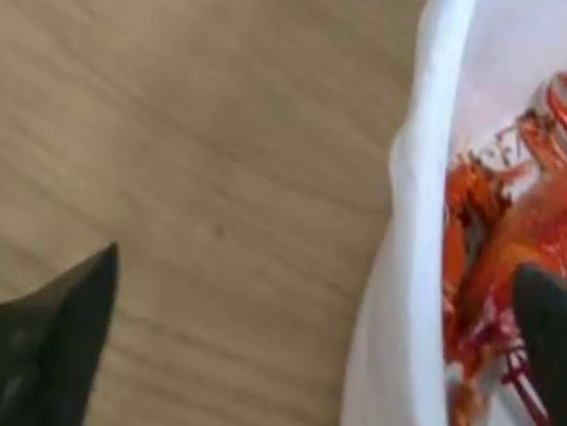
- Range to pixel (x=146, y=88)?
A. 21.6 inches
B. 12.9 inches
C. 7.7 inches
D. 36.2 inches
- C.
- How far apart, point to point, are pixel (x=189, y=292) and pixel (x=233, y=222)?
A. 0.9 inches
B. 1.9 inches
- A.
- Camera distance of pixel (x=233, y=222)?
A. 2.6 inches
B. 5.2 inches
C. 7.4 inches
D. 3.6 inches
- C.
